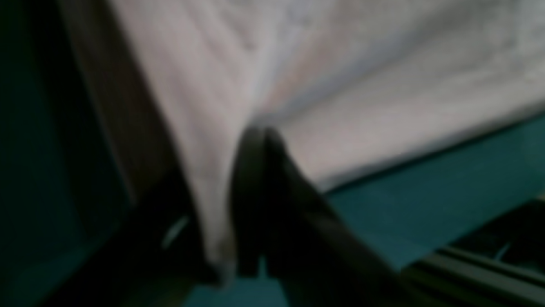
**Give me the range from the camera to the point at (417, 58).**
About 17.0 centimeters

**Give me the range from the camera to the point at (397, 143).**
About 16.4 centimeters

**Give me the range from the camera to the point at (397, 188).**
About 17.3 centimeters

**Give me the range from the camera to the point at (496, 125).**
About 20.0 centimeters

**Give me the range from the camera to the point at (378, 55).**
About 16.0 centimeters

